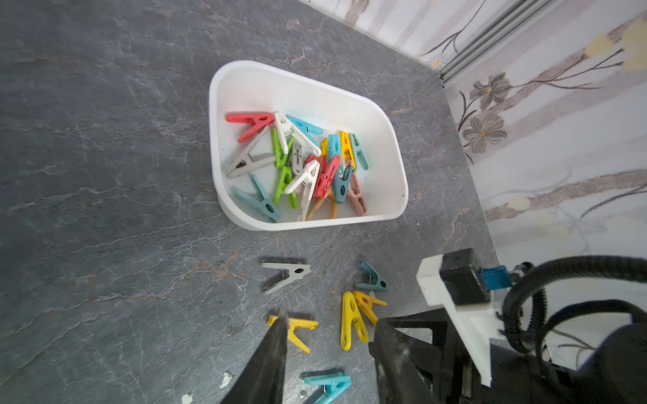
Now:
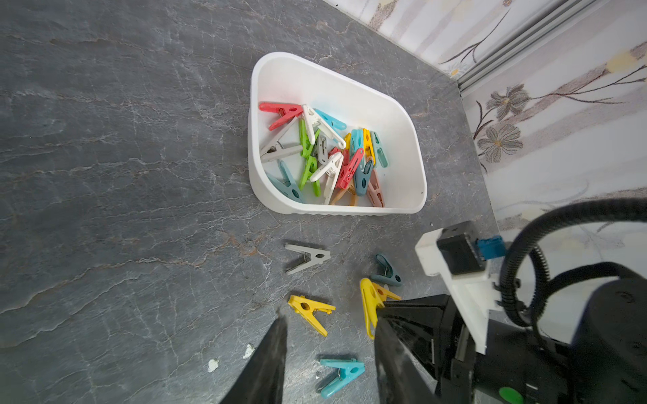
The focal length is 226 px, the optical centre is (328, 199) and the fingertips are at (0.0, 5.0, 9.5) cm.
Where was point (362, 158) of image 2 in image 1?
[341, 163]
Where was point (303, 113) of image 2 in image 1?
[275, 121]
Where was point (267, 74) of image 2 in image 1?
[230, 85]
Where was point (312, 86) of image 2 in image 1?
[282, 92]
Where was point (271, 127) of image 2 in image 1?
[240, 139]
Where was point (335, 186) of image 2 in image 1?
[313, 196]
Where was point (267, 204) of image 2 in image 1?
[238, 223]
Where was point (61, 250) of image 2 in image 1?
[3, 299]
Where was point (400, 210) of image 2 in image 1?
[383, 217]
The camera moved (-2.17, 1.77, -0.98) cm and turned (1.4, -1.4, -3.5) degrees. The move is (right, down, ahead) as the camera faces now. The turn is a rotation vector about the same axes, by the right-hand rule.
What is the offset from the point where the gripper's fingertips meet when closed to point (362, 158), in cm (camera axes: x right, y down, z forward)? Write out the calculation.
In image 1: (341, 163)
Lens distortion: small
Without the rotation = (341, 163) rotated by (-1.4, 1.4, 3.5) degrees = (348, 170)
Parallax in x = 348 - 362 = -14 px
Pixels from centre = 348 - 328 = 20 px
Depth = (focal length * move right - pixels from centre * move ahead) / parallax = (226 * (-2.17) - 20 * (-0.98)) / (-14) = (-490.42 - (-19.6)) / (-14) = -470.82 / (-14) = 33.6 cm
Right of the camera ≈ 5.1 cm
Down from the camera ≈ -5.8 cm
From the fingertips = (right, down, depth) - fingertips = (5.1, -5.8, 33.6) - (0.0, 5.0, 9.5) = (5.1, -10.8, 24.1) cm
Is that point where the fingertips would close? no
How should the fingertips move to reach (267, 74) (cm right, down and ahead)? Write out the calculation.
In image 1: (230, 85)
Lens distortion: small
Without the rotation = (230, 85) rotated by (-1.4, 1.4, 3.5) degrees = (244, 87)
Parallax in x = 244 - 267 = -23 px
Pixels from centre = 244 - 328 = -84 px
Depth = (focal length * move right - pixels from centre * move ahead) / parallax = (226 * (-2.17) - (-84) * (-0.98)) / (-23) = (-490.42 - 82.32) / (-23) = -572.74 / (-23) = 24.9 cm
Right of the camera ≈ -6.7 cm
Down from the camera ≈ -12.9 cm
From the fingertips = (right, down, depth) - fingertips = (-6.7, -12.9, 24.9) - (0.0, 5.0, 9.5) = (-6.7, -17.9, 15.4) cm
Is that point where the fingertips would close? no
